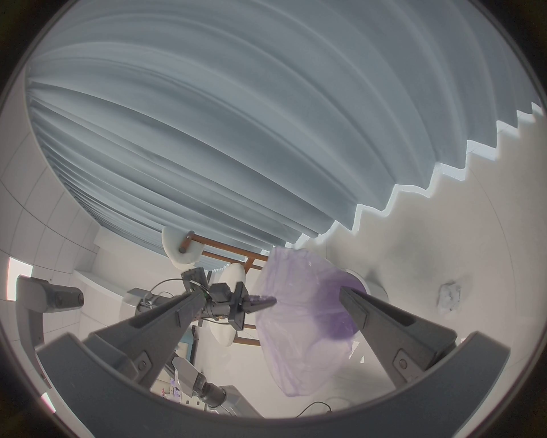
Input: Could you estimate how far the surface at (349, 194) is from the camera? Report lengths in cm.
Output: 65.7 cm
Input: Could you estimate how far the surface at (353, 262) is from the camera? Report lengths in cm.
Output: 64.2 cm
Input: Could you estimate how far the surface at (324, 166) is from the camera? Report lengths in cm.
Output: 53.2 cm
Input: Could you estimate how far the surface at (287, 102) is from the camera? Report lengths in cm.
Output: 32.7 cm
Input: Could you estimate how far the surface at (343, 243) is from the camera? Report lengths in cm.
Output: 73.6 cm
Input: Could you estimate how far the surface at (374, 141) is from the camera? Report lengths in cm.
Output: 40.3 cm
